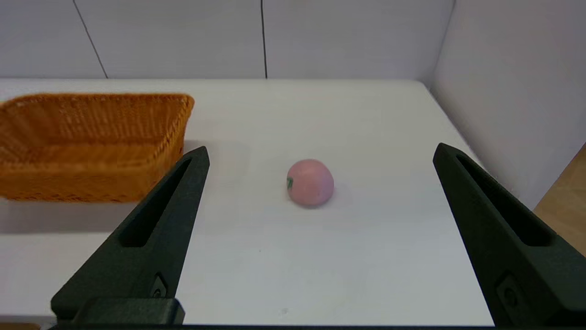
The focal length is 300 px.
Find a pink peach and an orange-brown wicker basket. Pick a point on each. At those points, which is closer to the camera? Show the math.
Pink peach: pixel (310, 181), depth ≈ 34.8 cm
Orange-brown wicker basket: pixel (92, 142), depth ≈ 48.6 cm
Comparison: 34.8 < 48.6
Closer to the camera: pink peach
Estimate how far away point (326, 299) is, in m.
0.281
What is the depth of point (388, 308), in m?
0.273
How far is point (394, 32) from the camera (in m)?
0.635
